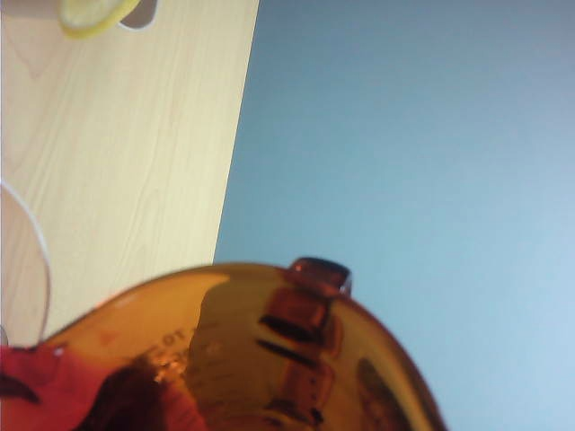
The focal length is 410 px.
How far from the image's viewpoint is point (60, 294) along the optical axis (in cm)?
35.7

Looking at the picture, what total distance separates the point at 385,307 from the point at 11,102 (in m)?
0.490

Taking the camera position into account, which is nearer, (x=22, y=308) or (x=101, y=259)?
(x=22, y=308)

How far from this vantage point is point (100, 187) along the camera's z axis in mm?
389

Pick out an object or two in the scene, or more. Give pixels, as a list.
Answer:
- amber cup (269,358)

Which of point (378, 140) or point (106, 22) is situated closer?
point (106, 22)

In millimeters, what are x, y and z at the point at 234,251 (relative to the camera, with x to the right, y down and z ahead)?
(-92, 60, 651)

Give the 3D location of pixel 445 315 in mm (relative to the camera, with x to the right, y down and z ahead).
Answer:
(208, 139, 560)

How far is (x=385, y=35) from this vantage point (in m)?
0.655

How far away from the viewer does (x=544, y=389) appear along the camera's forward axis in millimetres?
518

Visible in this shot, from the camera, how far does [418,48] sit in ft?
2.090

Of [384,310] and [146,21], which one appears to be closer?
[146,21]

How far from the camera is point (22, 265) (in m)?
0.316

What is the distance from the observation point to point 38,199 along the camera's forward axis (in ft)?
1.062

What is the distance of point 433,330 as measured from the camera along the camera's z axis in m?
0.561

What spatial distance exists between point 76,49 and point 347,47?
17.37 inches

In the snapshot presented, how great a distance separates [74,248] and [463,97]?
545 mm

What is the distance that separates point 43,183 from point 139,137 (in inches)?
5.15
